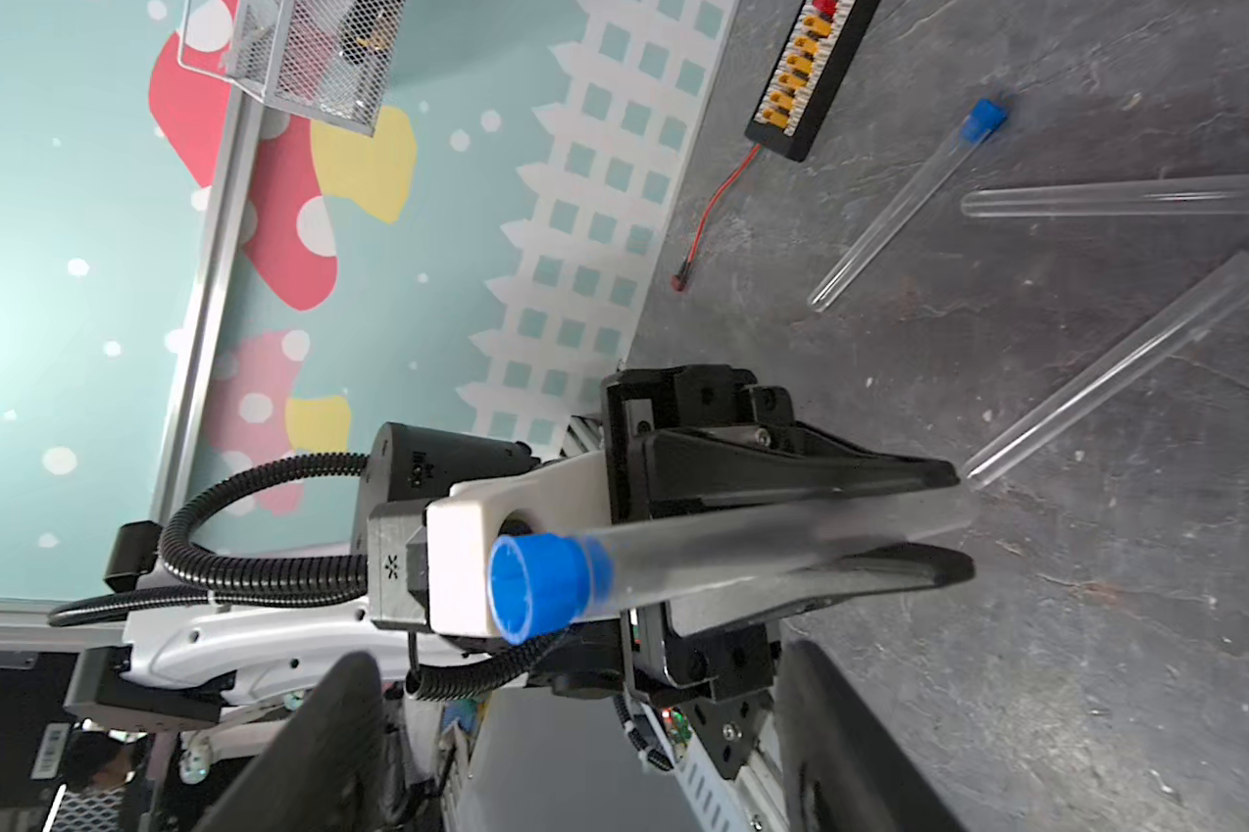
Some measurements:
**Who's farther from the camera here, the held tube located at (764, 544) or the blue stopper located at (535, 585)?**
My answer is the held tube.

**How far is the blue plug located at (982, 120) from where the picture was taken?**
I'd estimate 378 mm.

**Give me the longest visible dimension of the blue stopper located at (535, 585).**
It's about 23 mm long.

